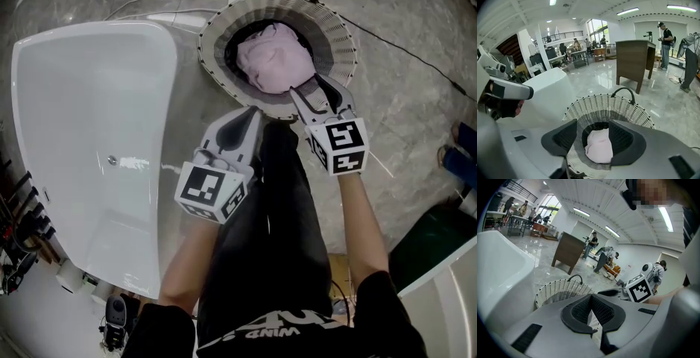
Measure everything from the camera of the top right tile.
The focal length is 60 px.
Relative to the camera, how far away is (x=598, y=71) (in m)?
2.044

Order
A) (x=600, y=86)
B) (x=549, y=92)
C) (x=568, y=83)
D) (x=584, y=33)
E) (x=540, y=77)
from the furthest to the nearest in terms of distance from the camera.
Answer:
(x=584, y=33), (x=600, y=86), (x=540, y=77), (x=568, y=83), (x=549, y=92)

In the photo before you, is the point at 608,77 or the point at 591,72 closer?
the point at 608,77

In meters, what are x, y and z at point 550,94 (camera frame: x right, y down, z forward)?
(-0.181, 0.021, 0.274)

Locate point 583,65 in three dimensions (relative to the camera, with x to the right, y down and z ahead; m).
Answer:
(-0.273, -1.318, 3.321)

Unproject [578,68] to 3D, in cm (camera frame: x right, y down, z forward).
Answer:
(-46.8, -97.1, 286.3)

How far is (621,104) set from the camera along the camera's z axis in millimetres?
329

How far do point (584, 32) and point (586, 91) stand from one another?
6452mm

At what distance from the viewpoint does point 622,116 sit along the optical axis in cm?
35.0

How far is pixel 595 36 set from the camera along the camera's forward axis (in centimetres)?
464.4

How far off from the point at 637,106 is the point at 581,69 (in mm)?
2657

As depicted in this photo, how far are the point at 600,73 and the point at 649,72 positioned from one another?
4.304 feet

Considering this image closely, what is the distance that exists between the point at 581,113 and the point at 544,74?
2.452 ft

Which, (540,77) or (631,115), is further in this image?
(540,77)

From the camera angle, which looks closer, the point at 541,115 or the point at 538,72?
the point at 541,115

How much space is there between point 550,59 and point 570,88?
2788 mm

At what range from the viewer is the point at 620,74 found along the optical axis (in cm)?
96.3

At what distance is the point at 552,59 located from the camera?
2308 millimetres

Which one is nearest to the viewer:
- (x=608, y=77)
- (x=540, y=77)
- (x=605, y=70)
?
(x=540, y=77)

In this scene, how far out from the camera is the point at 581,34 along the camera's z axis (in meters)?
4.894

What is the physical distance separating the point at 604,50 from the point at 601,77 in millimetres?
2643

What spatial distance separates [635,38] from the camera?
2826 mm

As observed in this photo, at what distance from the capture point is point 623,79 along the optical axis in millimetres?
1272
